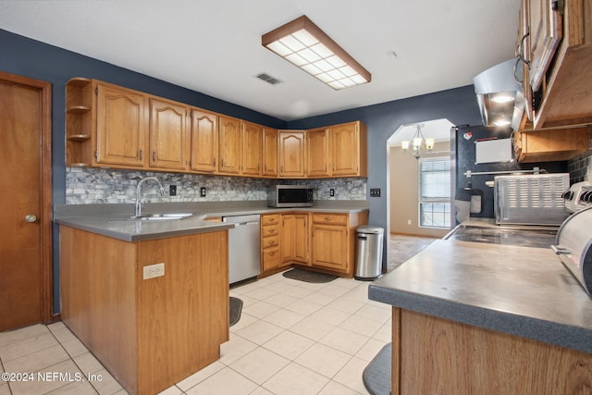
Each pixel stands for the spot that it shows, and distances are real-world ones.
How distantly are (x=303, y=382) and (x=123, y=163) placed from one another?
2401 millimetres

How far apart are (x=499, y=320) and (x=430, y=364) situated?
0.72 ft

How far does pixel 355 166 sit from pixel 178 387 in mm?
3092

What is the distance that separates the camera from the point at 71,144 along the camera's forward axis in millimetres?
2529

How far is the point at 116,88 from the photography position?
253 centimetres

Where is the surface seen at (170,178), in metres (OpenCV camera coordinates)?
(-1.50, -0.22, 3.26)

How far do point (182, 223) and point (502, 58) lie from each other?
3.18 m

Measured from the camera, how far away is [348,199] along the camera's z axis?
13.9ft

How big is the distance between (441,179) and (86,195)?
23.7ft

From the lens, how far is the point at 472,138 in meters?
2.71

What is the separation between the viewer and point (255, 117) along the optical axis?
4.32 metres

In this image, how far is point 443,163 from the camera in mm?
6906

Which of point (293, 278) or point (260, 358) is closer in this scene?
point (260, 358)

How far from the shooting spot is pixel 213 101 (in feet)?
12.1

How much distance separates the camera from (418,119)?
3633mm

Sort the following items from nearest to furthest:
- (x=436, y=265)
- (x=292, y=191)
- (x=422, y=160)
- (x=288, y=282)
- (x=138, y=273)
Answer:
(x=436, y=265)
(x=138, y=273)
(x=288, y=282)
(x=292, y=191)
(x=422, y=160)

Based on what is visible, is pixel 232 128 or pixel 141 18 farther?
pixel 232 128

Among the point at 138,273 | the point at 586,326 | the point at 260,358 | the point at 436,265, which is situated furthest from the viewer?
the point at 260,358

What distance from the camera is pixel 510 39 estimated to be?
227 centimetres

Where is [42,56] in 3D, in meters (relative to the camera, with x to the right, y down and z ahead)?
(-2.20, -1.22, 2.37)

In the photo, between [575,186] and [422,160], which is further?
[422,160]

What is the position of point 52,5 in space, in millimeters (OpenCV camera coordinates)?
(-1700, -1342, 1906)

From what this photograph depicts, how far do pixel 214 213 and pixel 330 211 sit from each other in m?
1.50
